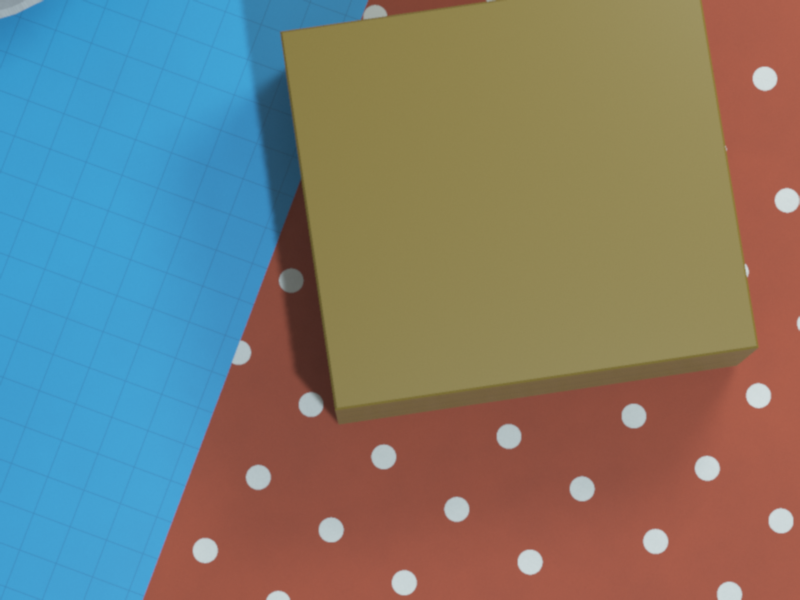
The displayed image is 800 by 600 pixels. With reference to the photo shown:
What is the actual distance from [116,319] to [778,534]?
270 mm

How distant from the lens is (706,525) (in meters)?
1.099

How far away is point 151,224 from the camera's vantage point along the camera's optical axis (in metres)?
1.112

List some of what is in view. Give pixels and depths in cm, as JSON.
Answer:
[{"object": "box", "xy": [516, 201], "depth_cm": 104.5}]

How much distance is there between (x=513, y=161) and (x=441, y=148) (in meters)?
0.027

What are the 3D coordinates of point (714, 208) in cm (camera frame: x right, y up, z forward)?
(11.6, 3.4, 104.5)

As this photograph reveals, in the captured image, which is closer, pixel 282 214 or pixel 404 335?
pixel 404 335

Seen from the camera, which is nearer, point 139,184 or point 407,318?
point 407,318

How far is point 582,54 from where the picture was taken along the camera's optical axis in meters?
1.052

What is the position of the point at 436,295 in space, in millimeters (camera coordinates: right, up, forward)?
(13, 2, 1041)

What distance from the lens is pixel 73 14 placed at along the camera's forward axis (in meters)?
1.123

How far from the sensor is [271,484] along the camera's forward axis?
110.1 centimetres

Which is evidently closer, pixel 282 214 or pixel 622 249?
pixel 622 249

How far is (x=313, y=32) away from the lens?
3.454ft

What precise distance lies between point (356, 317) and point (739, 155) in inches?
7.08

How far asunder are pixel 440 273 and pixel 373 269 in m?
0.025

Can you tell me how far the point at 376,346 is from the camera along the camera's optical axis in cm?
103.9

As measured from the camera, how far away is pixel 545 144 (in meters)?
1.048
